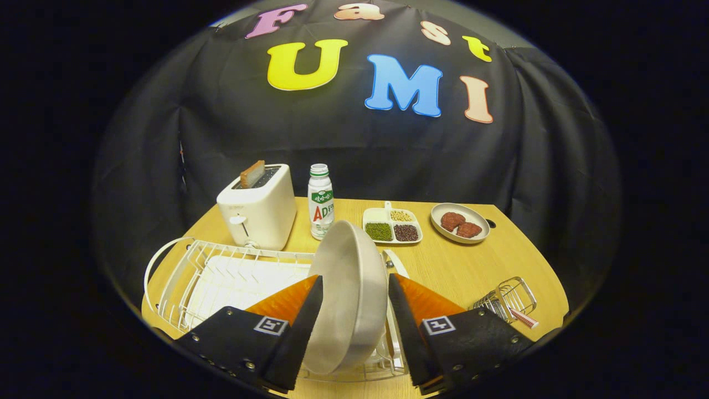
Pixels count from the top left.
Input: Give me the depth of the drink bottle at (x=320, y=202). (Unit: millimetres) Leave out the unit.
Output: 359
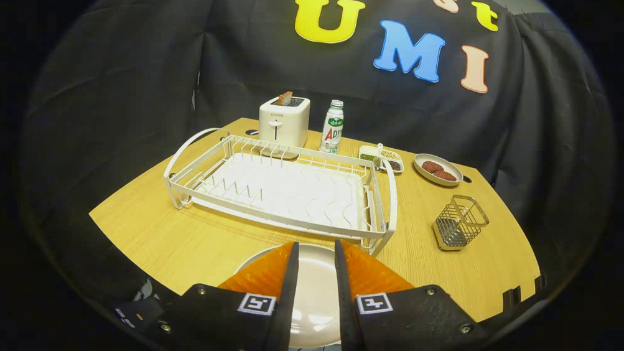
Input: Give me the depth of the bottle at (x=333, y=126). (Unit: millimetres) Leave out the unit.
Output: 560
